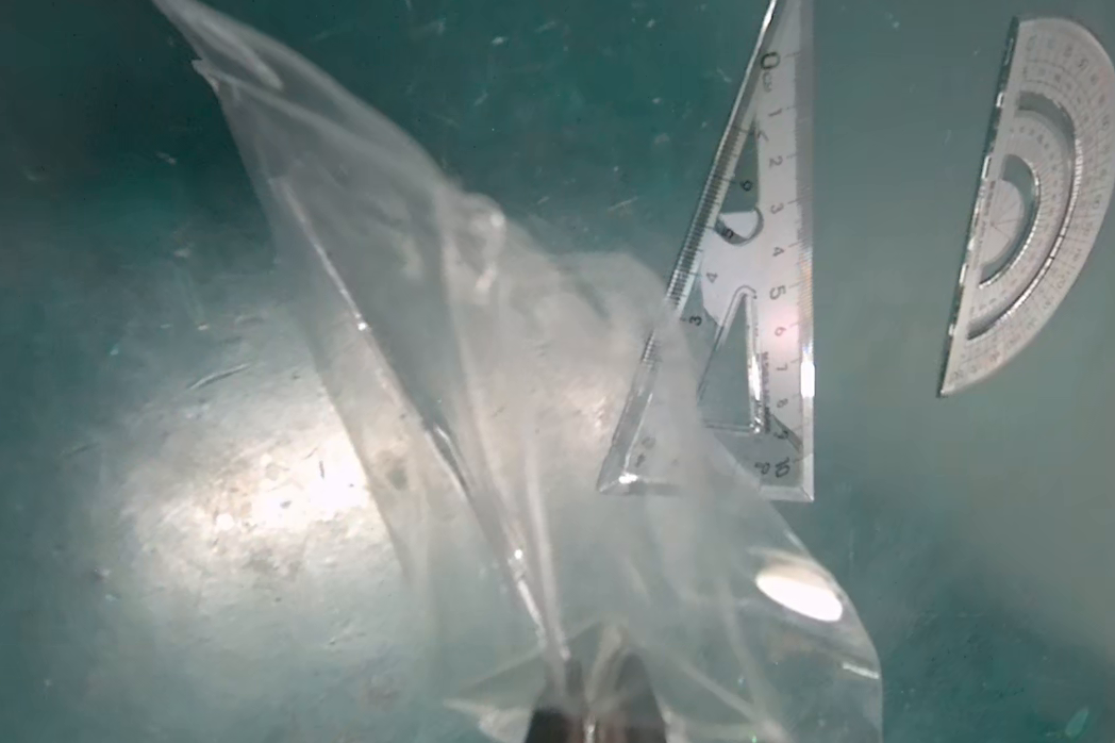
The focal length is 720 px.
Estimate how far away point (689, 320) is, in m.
0.158
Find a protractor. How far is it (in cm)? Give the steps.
Position in the image: (1052, 154)
Opposite edges: (1011, 359), (1078, 25)
Size in the image = √((1078 - 1011)² + (359 - 25)²) = 341 px
Real size ≈ 8.7 cm
Distance from the camera = focal length × real size / size in the image = 720 × 8.7 / 341 = 18.4 cm
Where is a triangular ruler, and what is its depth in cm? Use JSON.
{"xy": [739, 292], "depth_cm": 16.1}
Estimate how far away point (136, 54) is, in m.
0.100
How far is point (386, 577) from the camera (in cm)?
15.0
